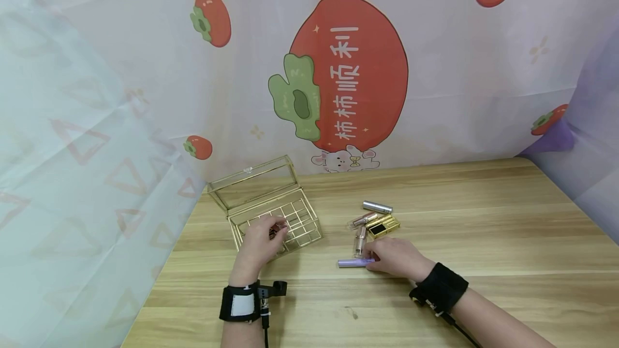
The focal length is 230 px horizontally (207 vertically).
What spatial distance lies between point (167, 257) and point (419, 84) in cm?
76.4

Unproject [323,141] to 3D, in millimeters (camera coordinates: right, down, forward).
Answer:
(25, -103, 655)

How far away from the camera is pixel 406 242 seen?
0.449m

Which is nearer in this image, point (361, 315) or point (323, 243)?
point (361, 315)

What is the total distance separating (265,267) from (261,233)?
0.149 metres

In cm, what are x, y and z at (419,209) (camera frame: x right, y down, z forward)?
(26.4, 10.2, 57.9)

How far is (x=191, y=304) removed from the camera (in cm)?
49.7

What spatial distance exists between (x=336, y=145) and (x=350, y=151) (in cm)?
4.3

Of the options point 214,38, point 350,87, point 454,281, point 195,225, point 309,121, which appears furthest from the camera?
point 195,225

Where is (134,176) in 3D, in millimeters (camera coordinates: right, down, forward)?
(-439, 8, 552)

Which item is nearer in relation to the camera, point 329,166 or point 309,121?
point 309,121

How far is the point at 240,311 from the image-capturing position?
35.6cm

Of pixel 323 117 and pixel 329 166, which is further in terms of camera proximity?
pixel 329 166

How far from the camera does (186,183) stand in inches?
28.15

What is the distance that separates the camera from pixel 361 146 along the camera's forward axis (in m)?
0.634

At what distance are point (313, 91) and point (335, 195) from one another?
0.313 m

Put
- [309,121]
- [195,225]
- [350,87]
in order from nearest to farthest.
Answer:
[350,87] < [309,121] < [195,225]

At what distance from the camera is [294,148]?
646 mm

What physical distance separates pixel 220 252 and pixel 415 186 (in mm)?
559

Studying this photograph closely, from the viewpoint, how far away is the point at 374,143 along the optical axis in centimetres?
61.9

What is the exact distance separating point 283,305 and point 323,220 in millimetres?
227

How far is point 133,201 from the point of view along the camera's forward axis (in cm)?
54.2

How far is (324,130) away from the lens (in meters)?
0.624
